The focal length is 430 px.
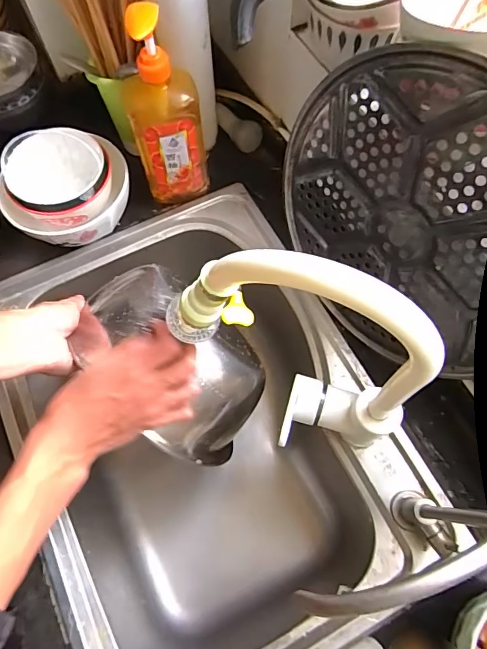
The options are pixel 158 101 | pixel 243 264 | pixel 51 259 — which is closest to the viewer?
pixel 243 264

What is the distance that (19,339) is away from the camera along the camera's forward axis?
1.253ft

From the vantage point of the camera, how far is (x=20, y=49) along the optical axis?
0.677 m

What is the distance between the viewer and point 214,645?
55.0 cm

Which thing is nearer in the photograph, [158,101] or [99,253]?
[158,101]

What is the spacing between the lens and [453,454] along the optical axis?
1.721 ft

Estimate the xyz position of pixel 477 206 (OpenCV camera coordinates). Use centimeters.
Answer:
(19.9, -10.0, 36.8)

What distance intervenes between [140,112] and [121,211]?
16.7cm

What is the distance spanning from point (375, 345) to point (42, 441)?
1.290 feet

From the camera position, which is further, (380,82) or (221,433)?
(221,433)

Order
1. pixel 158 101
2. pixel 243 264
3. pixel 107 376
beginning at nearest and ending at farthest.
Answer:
pixel 243 264
pixel 107 376
pixel 158 101

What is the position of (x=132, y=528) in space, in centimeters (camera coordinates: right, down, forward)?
(-16.7, 30.9, 65.6)

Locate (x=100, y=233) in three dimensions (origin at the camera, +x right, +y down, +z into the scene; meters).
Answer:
(-0.206, -0.131, 0.623)

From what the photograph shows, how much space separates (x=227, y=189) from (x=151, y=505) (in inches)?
20.01

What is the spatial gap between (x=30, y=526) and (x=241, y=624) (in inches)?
14.90

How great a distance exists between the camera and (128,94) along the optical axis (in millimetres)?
539

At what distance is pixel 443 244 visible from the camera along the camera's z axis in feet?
1.339

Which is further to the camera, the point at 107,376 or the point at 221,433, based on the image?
the point at 221,433

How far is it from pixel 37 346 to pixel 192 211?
0.339 m

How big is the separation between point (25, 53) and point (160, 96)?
32.5 centimetres

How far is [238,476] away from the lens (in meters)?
0.708

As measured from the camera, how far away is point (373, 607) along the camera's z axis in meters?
0.242

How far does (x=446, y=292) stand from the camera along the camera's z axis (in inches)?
17.21
